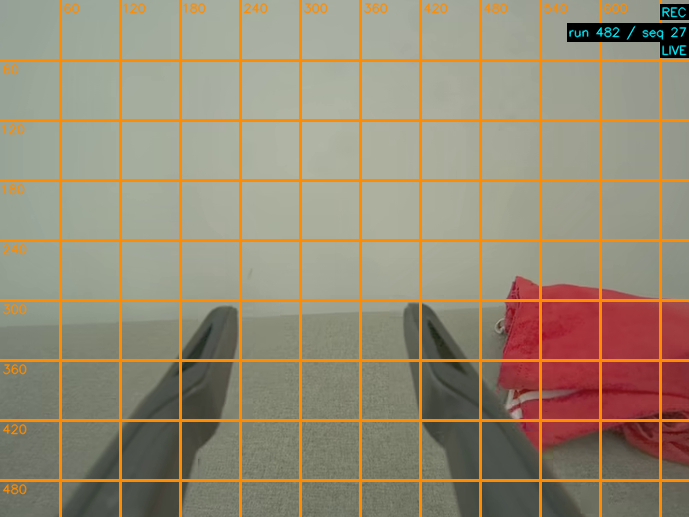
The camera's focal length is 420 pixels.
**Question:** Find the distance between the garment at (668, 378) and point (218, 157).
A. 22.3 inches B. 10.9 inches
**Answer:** A. 22.3 inches

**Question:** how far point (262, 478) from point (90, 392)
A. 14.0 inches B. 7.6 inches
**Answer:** B. 7.6 inches

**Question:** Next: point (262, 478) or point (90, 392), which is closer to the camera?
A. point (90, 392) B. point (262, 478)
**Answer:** B. point (262, 478)

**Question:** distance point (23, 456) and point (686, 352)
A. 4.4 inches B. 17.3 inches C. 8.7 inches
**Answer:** B. 17.3 inches

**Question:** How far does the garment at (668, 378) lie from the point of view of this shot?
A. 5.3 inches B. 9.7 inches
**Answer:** B. 9.7 inches

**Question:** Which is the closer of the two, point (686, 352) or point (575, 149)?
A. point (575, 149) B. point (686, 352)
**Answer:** B. point (686, 352)

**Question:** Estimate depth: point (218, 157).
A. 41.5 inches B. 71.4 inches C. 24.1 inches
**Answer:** C. 24.1 inches

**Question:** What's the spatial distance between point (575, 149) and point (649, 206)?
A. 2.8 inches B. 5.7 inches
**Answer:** B. 5.7 inches

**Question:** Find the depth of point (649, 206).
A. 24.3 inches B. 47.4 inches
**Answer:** A. 24.3 inches

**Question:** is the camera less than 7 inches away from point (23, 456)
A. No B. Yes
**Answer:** A. No

